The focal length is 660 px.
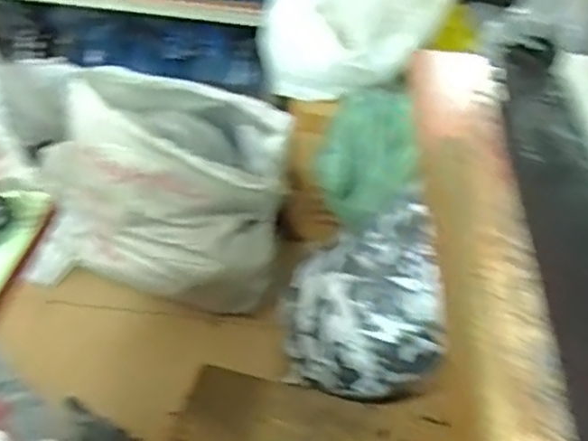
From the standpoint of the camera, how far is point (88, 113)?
1.682 meters

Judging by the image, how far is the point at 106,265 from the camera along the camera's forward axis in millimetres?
1873

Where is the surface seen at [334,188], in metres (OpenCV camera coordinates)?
(0.114, -0.090, 1.846)

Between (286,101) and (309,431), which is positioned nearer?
(309,431)

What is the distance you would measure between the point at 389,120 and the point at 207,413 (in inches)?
35.18

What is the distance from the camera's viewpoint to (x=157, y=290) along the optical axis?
188.3cm

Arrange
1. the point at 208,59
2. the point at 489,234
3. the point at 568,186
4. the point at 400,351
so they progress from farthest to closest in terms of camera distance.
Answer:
the point at 208,59
the point at 400,351
the point at 568,186
the point at 489,234

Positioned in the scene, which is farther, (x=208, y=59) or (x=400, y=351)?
(x=208, y=59)

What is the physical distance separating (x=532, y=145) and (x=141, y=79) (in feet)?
3.867

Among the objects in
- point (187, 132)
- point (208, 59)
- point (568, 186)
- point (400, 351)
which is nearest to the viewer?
point (568, 186)

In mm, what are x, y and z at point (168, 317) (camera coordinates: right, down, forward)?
(-369, 285, 1937)

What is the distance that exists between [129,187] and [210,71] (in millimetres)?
543

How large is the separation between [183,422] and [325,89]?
90.8 centimetres

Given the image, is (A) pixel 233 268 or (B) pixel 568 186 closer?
(B) pixel 568 186

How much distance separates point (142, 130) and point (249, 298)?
23.61 inches

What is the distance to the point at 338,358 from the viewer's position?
1634 mm

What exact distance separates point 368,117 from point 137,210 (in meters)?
0.665

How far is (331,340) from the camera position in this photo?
5.377ft

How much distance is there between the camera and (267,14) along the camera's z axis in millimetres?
1729

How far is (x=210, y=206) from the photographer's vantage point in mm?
1773

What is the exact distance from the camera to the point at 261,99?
202.2 cm

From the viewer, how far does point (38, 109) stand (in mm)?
2008

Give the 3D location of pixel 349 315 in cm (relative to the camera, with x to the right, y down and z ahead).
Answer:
(13.5, 23.3, 161.2)
